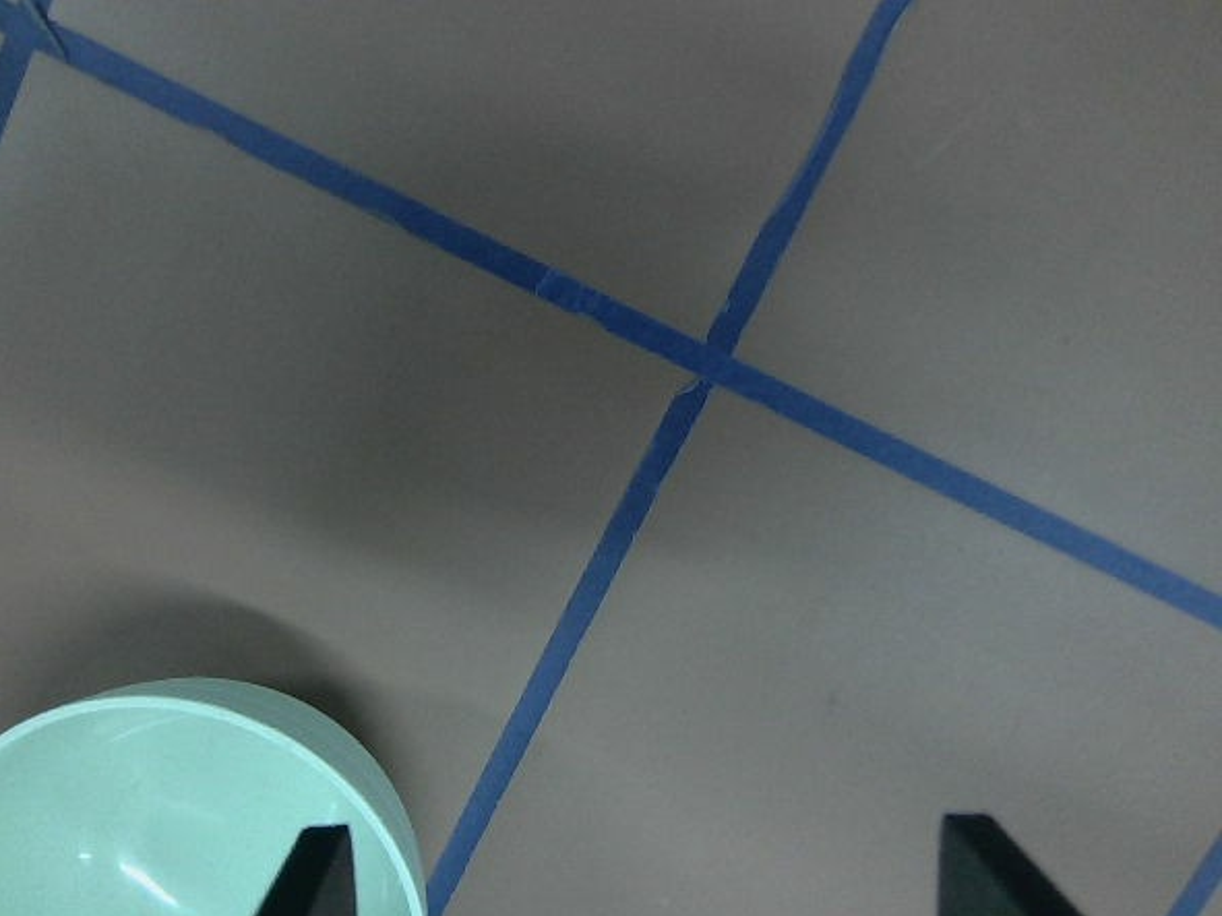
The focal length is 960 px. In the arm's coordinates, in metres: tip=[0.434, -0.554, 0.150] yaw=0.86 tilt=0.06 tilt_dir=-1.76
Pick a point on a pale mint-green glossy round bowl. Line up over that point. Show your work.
Pale mint-green glossy round bowl: at (112, 840)
Going straight down, the gripper lands at: (633, 600)
Error right in the image ≈ -0.177 m
Error up in the image ≈ -0.078 m
Image right, in the arm's axes = (cos(yaw), sin(yaw)) = (cos(0.86), sin(0.86)) = (0.652, 0.758)
Image up, in the arm's axes = (-sin(yaw), cos(yaw)) = (-0.758, 0.652)
Move = error right × image right + error up × image up = -0.177 × (0.652, 0.758) + (-0.078) × (-0.758, 0.652) = (-0.056, -0.185) m
New position = tip + move = (0.434, -0.554) + (-0.056, -0.185) = (0.378, -0.739) m
Length of the move = √((-0.056)² + (-0.185)²) = 0.193 m
Already lined up (within 0.02 m)? 0.193 ≥ 0.02, so no
